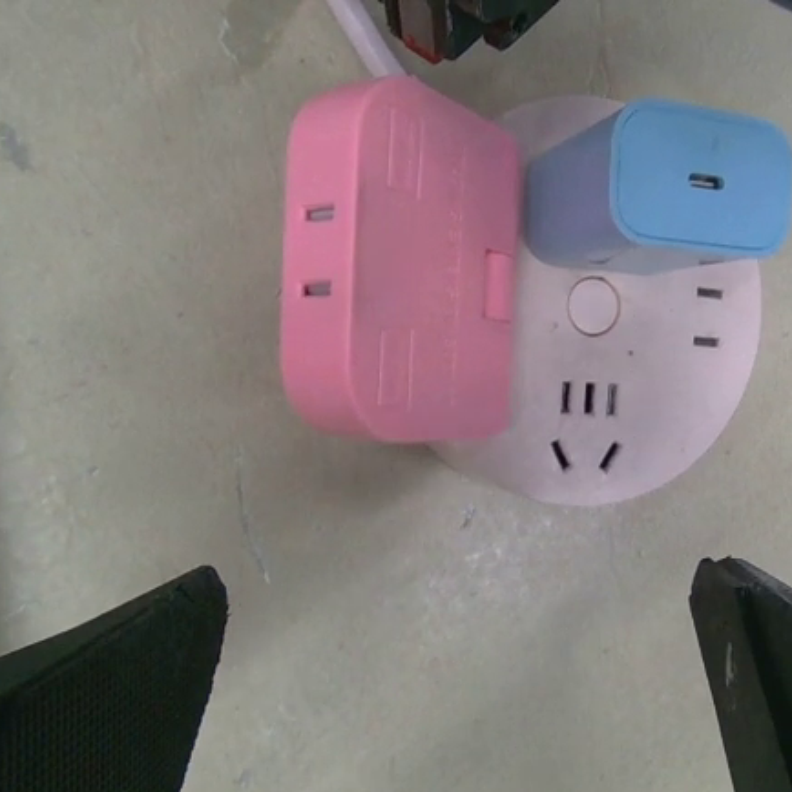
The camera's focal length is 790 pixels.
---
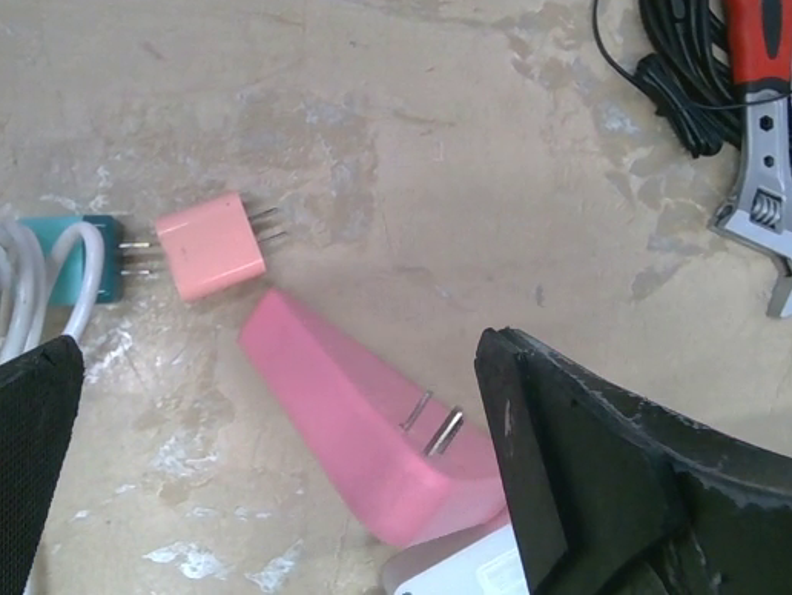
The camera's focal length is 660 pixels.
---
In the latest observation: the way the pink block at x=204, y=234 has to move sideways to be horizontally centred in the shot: right.
